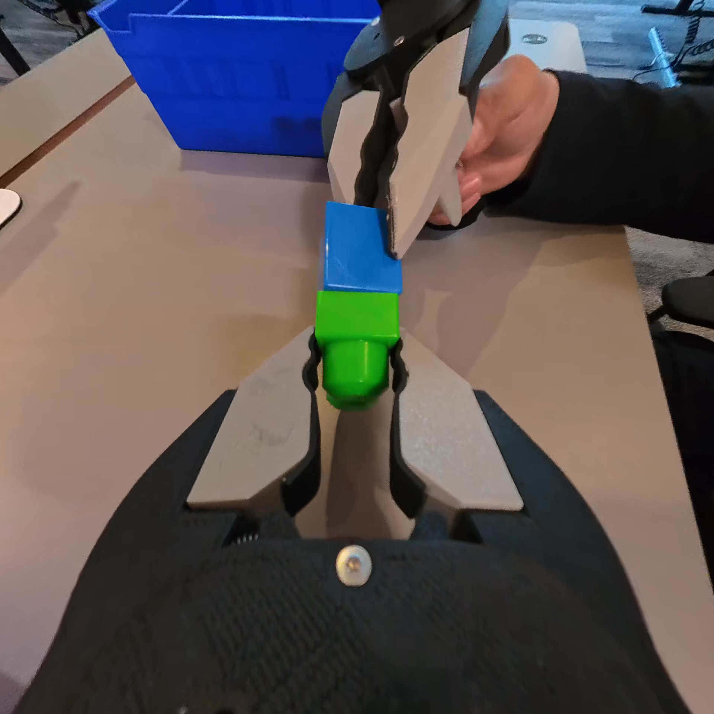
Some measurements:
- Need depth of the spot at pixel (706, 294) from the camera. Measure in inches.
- around 15.6in
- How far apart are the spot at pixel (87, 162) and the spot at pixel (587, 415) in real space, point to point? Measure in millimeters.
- around 507mm
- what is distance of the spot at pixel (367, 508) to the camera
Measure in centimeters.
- around 16.0cm
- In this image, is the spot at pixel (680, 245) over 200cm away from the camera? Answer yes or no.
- no
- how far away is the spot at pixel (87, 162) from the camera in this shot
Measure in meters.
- around 0.318m
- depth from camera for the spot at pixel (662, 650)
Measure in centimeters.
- around 13.1cm
